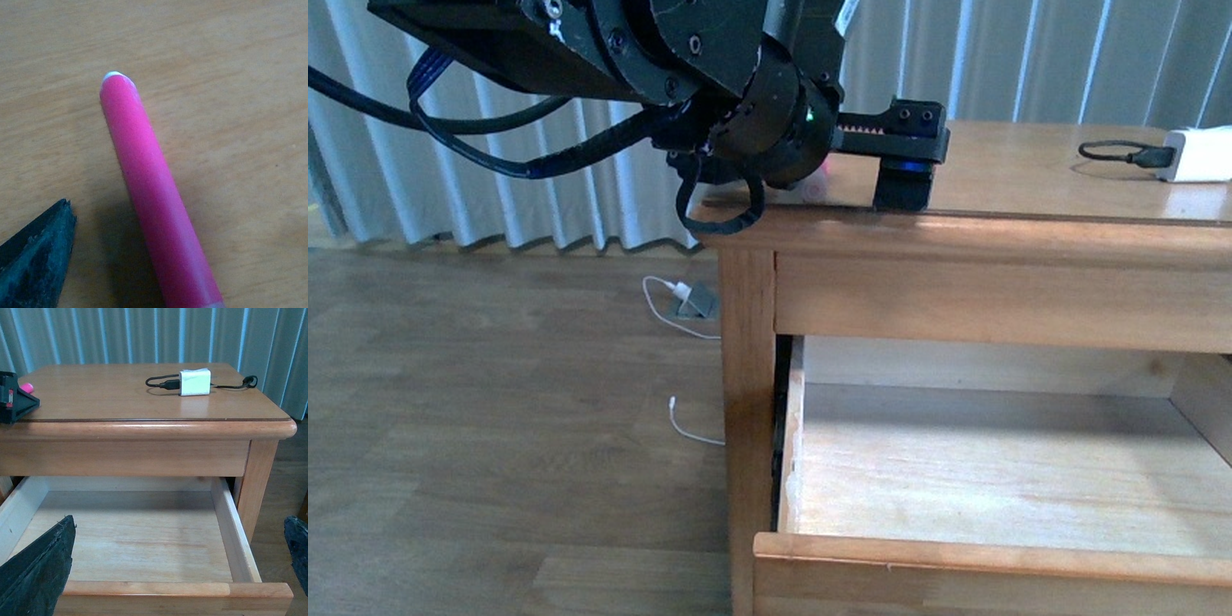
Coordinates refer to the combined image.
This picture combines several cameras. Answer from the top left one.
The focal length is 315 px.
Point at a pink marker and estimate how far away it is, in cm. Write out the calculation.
Location: (154, 210)
Opposite edges: (138, 217), (181, 200)
Span in pixels = √((181 - 138)² + (217 - 200)²) = 46 px
Real span ≈ 1.5 cm
Distance from the camera = focal length × real span / span in pixels = 315 × 1.5 / 46 = 10.3 cm
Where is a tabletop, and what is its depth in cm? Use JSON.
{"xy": [271, 53], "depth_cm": 16.0}
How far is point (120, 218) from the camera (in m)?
0.109
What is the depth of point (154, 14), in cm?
18.3
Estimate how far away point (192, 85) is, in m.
0.145
